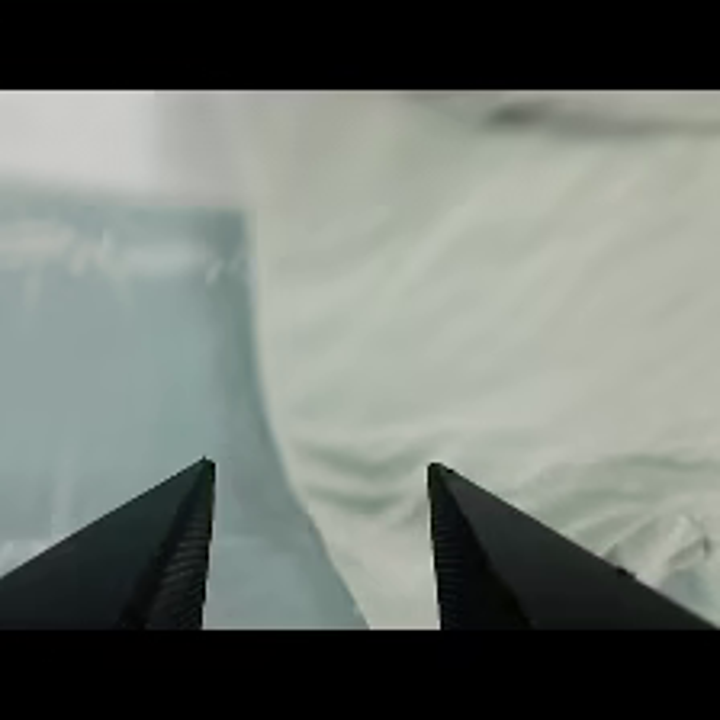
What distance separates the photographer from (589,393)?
296 millimetres

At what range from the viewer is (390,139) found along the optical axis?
21.2 centimetres

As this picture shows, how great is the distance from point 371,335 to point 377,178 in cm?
5.4

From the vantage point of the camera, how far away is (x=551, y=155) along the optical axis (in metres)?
0.230

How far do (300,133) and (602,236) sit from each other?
0.362 feet

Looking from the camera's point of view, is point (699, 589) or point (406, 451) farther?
point (699, 589)

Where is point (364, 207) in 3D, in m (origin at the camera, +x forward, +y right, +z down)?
(0.222, 0.008, -0.047)

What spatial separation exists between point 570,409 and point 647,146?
104mm

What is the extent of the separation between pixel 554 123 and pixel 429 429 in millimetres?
114

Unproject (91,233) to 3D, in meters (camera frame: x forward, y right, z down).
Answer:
(0.203, -0.064, -0.037)

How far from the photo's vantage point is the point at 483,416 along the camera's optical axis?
11.29 inches

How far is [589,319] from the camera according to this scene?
27.3cm

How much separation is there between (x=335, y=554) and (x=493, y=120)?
17.3cm

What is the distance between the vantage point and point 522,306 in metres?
0.261

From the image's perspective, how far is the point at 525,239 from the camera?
24.5 centimetres

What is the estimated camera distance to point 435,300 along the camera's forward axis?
249 millimetres

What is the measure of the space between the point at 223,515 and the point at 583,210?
0.527ft

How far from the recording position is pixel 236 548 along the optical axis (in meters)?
0.288

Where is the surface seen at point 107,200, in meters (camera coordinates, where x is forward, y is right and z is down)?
(0.199, -0.059, -0.044)

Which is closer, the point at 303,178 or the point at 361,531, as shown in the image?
the point at 303,178

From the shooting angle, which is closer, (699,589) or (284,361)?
(284,361)
